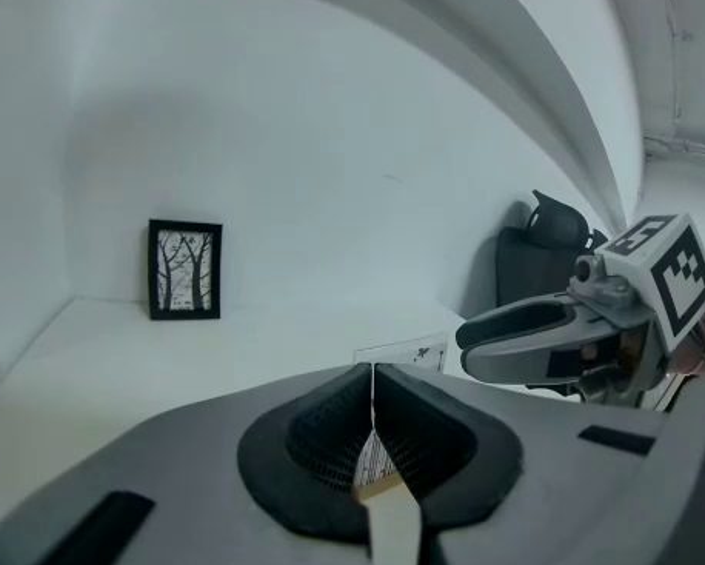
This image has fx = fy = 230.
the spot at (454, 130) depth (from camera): 44cm
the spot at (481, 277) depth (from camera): 68cm
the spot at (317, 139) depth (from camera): 34cm
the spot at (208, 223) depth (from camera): 33cm
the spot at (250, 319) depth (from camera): 41cm
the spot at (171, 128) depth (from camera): 25cm
